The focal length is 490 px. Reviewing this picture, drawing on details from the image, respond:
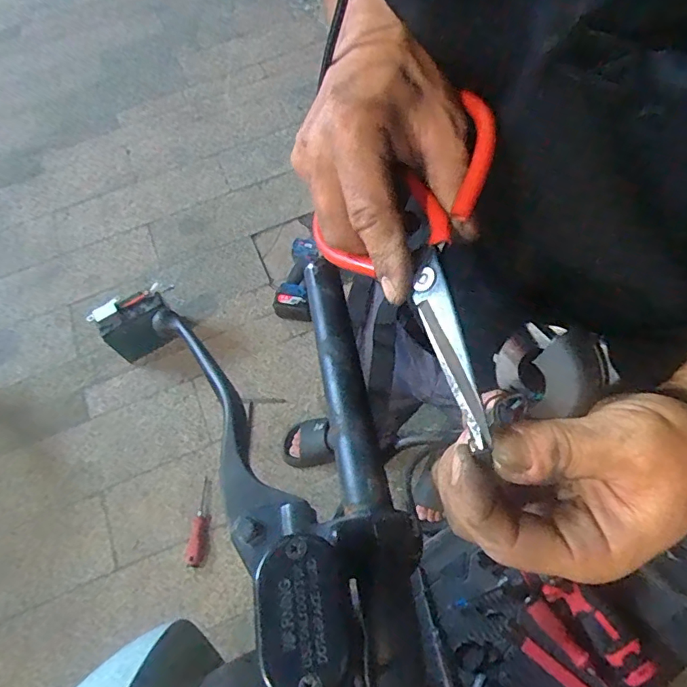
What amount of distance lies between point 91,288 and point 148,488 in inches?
23.02

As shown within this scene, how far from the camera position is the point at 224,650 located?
103.9 centimetres

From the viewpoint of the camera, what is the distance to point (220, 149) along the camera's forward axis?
5.480ft

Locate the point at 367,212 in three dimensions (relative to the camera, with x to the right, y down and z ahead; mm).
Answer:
(11, -59, 221)

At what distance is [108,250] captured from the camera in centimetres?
143.6

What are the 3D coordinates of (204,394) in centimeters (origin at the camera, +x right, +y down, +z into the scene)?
(-35.3, 13.0, 125.2)

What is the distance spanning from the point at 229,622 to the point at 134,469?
412 millimetres

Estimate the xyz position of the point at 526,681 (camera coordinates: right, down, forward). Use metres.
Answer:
(0.266, 0.491, 0.722)

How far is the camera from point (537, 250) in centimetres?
26.9

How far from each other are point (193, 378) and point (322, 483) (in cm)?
42.6

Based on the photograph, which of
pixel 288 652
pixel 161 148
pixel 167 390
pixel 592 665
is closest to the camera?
pixel 288 652

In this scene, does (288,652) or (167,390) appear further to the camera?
(167,390)

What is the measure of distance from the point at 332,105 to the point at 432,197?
0.063 m

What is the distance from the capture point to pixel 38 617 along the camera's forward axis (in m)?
1.058

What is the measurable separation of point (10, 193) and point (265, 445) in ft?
3.713

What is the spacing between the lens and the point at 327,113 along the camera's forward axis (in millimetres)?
227

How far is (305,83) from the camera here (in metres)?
1.840

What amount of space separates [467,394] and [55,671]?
48.11 inches

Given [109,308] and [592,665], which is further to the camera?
[109,308]

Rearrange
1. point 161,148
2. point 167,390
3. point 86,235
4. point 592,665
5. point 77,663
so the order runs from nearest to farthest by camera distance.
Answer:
point 592,665, point 77,663, point 167,390, point 86,235, point 161,148

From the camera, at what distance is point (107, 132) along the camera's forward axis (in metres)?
1.659

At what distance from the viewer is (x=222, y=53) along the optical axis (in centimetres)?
196.0
